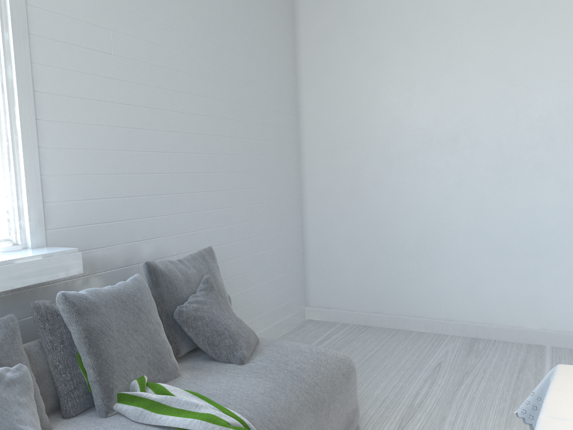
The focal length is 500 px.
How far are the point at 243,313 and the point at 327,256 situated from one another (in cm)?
127

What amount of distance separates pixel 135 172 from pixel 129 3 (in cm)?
109

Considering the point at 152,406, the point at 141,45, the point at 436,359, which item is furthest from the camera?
the point at 436,359

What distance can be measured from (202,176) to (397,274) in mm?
2209

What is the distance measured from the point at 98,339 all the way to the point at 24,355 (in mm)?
298

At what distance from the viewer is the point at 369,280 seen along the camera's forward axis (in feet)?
16.6

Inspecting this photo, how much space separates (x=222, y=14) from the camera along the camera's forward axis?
409 centimetres

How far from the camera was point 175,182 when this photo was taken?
360 centimetres

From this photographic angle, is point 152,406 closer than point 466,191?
Yes

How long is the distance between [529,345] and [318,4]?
3.80 m

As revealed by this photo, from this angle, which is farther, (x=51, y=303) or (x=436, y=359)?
(x=436, y=359)

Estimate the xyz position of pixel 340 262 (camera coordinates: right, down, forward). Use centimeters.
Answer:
(56, 40, 519)

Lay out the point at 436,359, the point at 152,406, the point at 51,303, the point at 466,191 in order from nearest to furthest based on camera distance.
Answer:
the point at 152,406 < the point at 51,303 < the point at 436,359 < the point at 466,191

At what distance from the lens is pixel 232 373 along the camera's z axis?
8.61 feet

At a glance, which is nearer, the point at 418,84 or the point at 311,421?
the point at 311,421

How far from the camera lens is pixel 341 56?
4964 millimetres

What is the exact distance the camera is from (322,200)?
5.22m

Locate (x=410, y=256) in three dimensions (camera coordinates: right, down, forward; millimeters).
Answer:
(1205, 318, 4826)

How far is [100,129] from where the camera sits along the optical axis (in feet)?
9.88

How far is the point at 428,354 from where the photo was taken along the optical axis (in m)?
4.22

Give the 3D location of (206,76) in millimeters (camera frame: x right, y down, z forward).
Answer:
(-628, -1158, 3909)

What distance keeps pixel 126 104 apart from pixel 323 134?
2414mm

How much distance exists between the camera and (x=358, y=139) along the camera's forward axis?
4.96 m
